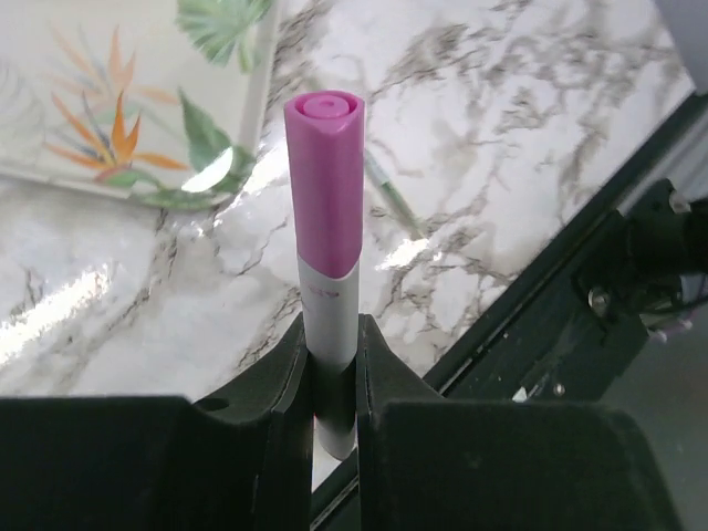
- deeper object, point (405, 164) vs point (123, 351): point (405, 164)
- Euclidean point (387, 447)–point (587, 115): 0.510 m
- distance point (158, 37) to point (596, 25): 0.452 m
